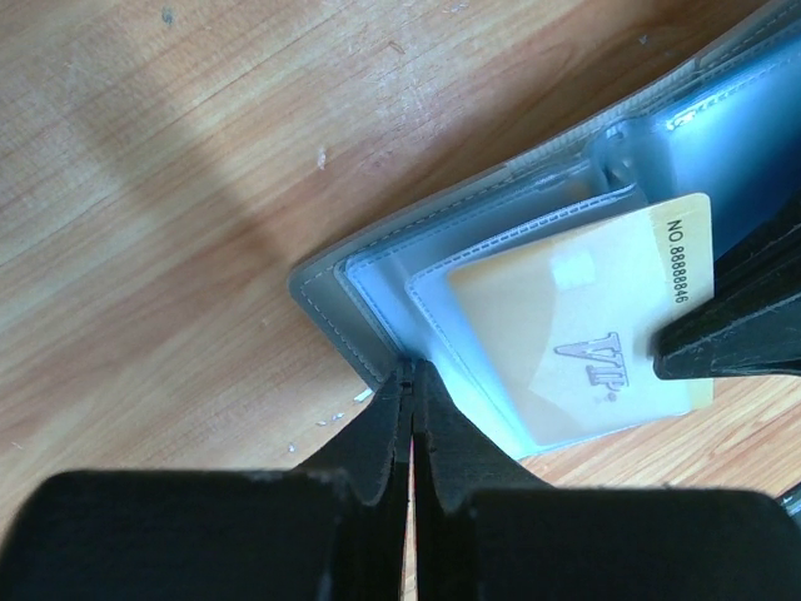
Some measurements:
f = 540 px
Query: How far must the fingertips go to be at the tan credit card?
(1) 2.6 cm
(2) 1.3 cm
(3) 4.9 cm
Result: 3
